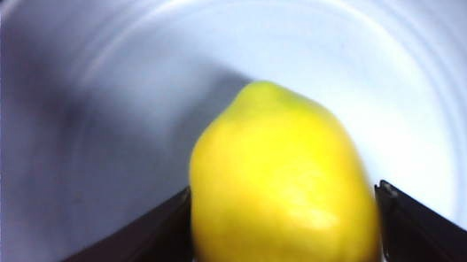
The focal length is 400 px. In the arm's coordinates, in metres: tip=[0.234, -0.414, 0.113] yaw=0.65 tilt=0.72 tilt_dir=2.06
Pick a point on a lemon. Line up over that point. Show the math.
Lemon: at (284, 206)
Going straight down, the gripper lands at: (290, 195)
Error right in the image: about -0.006 m
Error up in the image: about -0.008 m
Image right, in the arm's axes = (cos(yaw), sin(yaw)) = (cos(0.65), sin(0.65)) = (0.796, 0.605)
Image up, in the arm's axes = (-sin(yaw), cos(yaw)) = (-0.605, 0.796)
Move = error right * image right + error up * image up = -0.006 * (0.796, 0.605) + (-0.008) * (-0.605, 0.796) = (0.000, -0.010) m
New position = tip + move = (0.234, -0.414) + (0.000, -0.010) = (0.234, -0.424) m
Distance to move = sqrt(0.000^2 + (-0.010)^2) = 0.010 m
Lined up to begin with (within 0.02 m)? 0.010 < 0.02, so yes
